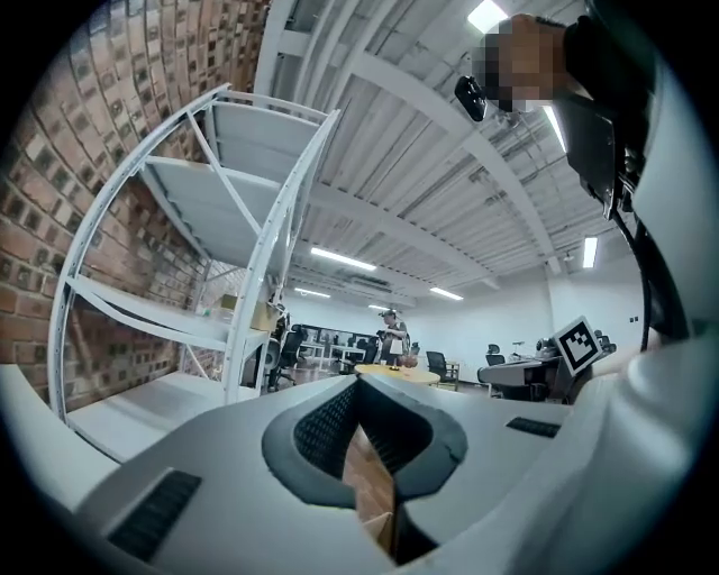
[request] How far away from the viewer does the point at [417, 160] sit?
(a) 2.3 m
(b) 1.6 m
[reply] (b) 1.6 m
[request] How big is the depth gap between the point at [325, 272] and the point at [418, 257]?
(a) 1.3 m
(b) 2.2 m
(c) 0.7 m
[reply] (a) 1.3 m
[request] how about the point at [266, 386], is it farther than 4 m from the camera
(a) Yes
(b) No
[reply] (b) No
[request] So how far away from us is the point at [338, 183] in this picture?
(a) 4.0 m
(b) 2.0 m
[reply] (b) 2.0 m
